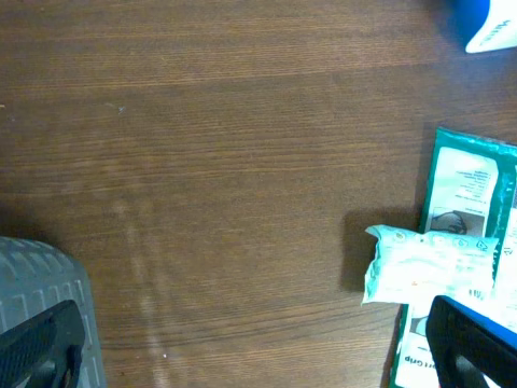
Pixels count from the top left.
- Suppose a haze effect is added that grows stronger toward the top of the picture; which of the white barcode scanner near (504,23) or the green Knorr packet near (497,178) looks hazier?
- the white barcode scanner
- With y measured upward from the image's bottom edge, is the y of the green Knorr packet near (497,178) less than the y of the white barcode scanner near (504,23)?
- yes
